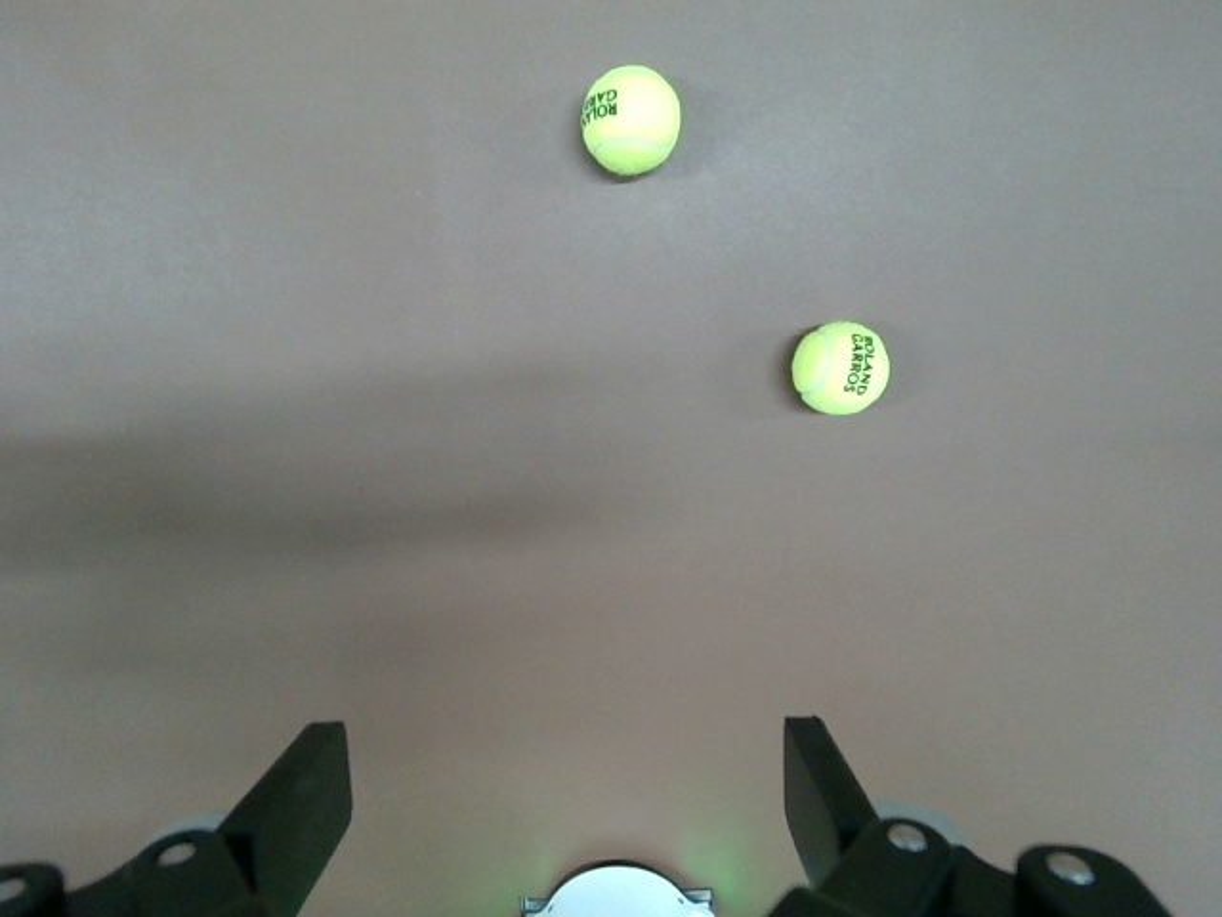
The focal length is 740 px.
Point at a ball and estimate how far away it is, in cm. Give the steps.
Location: (631, 113)
Endpoints: (581, 120), (680, 120)
Size in pixels = 680 - 581 = 99 px
Real size ≈ 6.6 cm
Depth = focal length × real size / size in pixels = 740 × 6.6 / 99 = 49.3 cm
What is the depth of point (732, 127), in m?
0.54
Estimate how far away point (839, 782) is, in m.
0.12
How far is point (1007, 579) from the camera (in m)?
0.63
